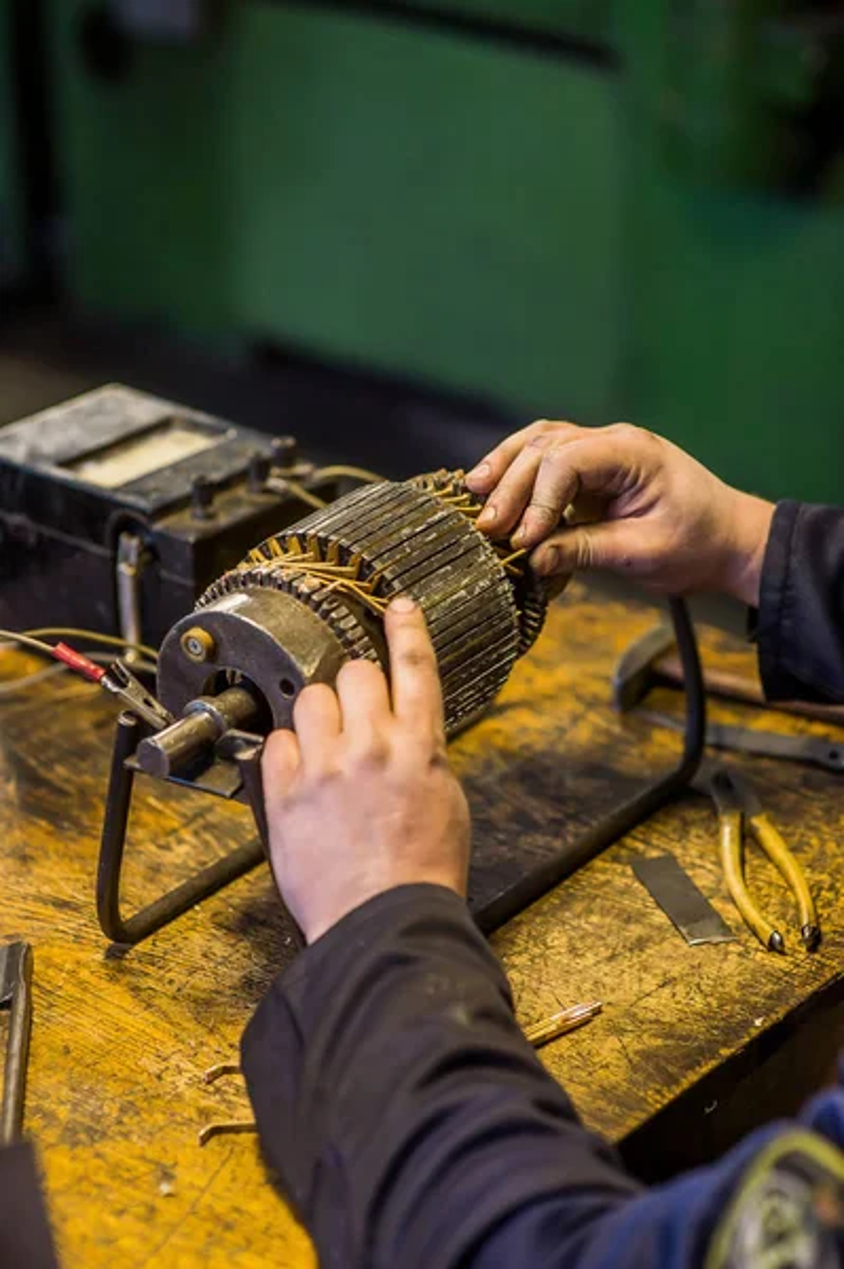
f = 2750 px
how far the pliers at (x=777, y=851) from the metal stand at (x=254, y=798)
Roughly is fine.
Answer: about 32 centimeters
Camera distance of the pliers? Roughly is fine.
Answer: about 154 centimeters
